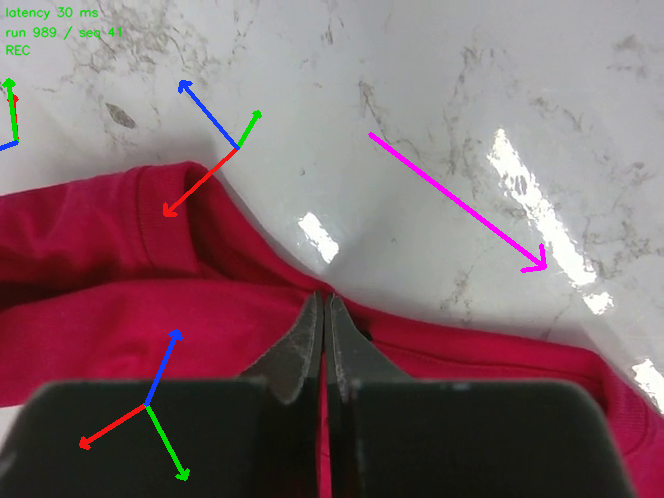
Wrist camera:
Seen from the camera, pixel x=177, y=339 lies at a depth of 15.8 cm.
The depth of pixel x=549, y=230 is 12.6 cm.
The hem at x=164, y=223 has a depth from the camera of 14.4 cm.
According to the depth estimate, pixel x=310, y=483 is 7.0 cm from the camera.
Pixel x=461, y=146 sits 12.4 cm from the camera.
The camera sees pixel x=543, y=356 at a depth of 13.3 cm.
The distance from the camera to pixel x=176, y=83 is 13.9 cm.
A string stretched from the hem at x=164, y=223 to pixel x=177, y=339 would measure 4.7 cm.
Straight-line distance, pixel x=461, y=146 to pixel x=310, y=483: 10.0 cm.
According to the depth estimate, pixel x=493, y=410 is 3.2 cm from the camera.
